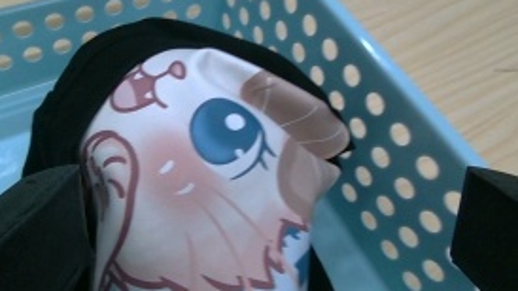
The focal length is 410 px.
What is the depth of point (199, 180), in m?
0.109
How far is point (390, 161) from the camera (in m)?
0.158
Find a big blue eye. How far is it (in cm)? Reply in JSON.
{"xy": [227, 133], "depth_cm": 11.6}
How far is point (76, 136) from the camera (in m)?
0.119
